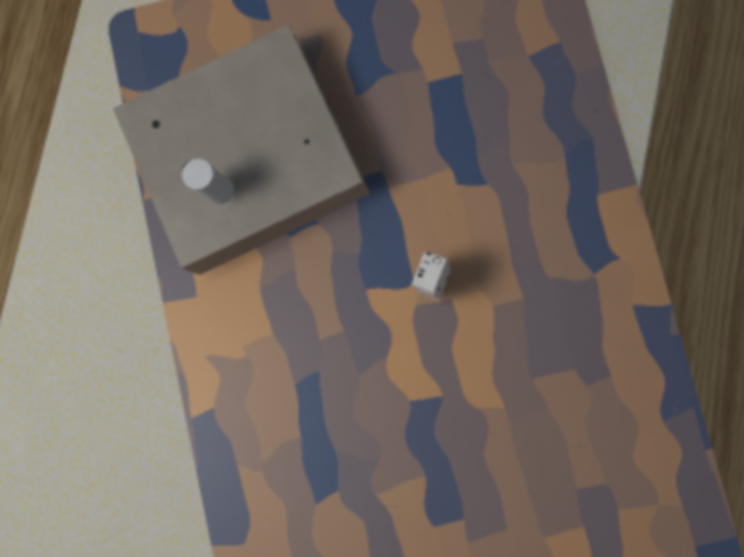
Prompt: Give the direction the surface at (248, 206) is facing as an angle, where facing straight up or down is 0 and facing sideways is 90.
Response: 0°

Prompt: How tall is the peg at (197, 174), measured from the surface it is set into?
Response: 54 mm

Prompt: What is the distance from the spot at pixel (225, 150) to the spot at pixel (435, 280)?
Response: 206 mm

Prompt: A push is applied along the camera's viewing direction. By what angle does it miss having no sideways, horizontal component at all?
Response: 11°

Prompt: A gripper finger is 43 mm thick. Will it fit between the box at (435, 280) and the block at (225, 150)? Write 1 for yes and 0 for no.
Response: 1

